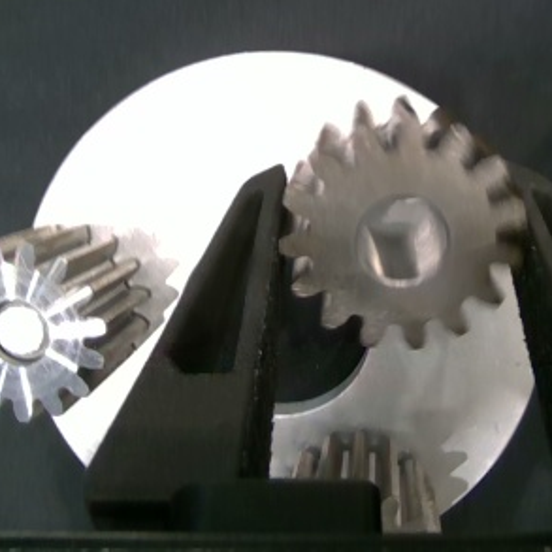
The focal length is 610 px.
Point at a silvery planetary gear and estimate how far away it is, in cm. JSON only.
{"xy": [64, 289], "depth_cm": 13.3}
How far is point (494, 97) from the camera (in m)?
0.15
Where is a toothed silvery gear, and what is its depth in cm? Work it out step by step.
Location: (404, 204)
Endpoints: (293, 179), (489, 270)
Apparent size = sqrt((489 - 293)^2 + (270 - 179)^2) = 216 px
True size: about 3.6 cm
Distance = focal length * true size / apparent size = 610 * 3.6 / 216 = 10.2 cm
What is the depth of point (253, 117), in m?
0.15
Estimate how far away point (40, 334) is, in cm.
13.3
